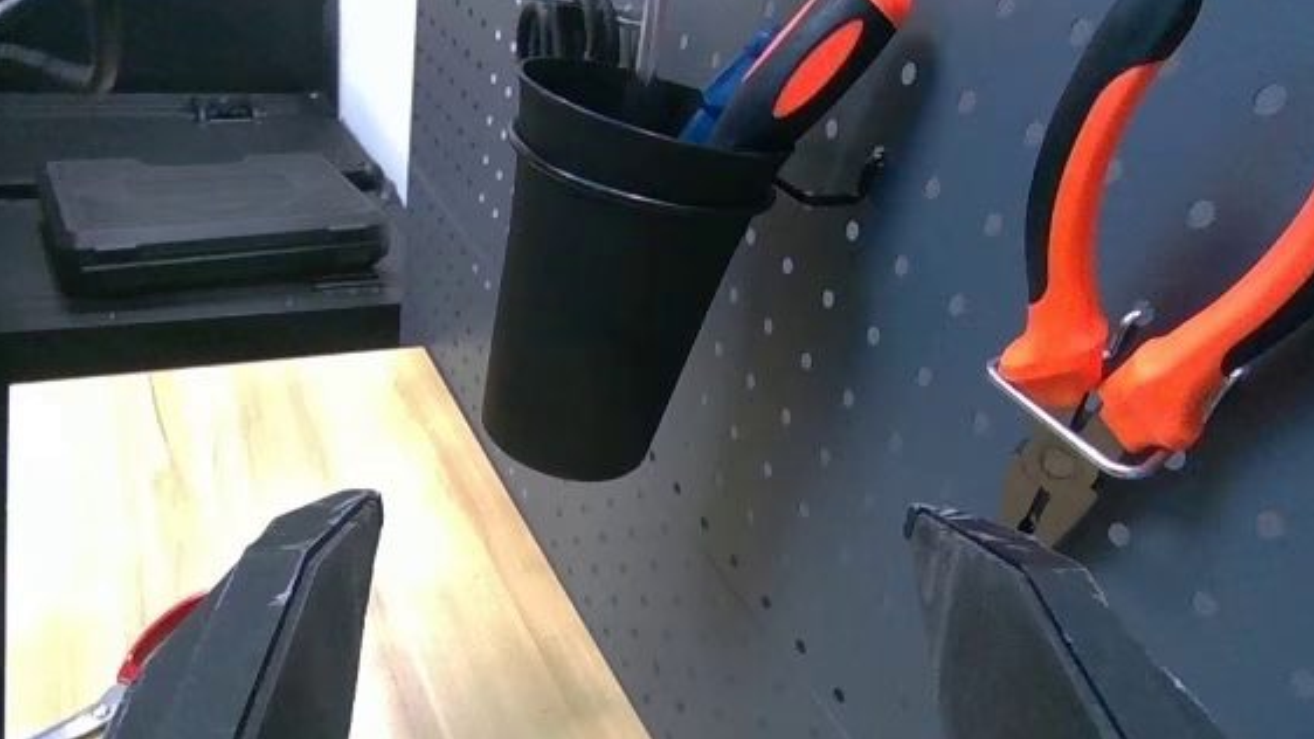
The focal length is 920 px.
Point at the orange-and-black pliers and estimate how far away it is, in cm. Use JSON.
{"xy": [1142, 410], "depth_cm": 19.6}
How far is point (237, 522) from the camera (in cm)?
55.6
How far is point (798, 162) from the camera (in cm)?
31.8
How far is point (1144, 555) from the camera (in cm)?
22.2
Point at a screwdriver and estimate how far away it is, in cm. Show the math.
Pixel: (852, 17)
Endpoints: (781, 36), (845, 90)
Span in the image = sqrt((845 - 781)^2 + (90 - 36)^2) = 84 px
Physical span ≈ 2.3 cm
Depth = focal length * physical span / span in the image = 920 * 2.3 / 84 = 25.2 cm
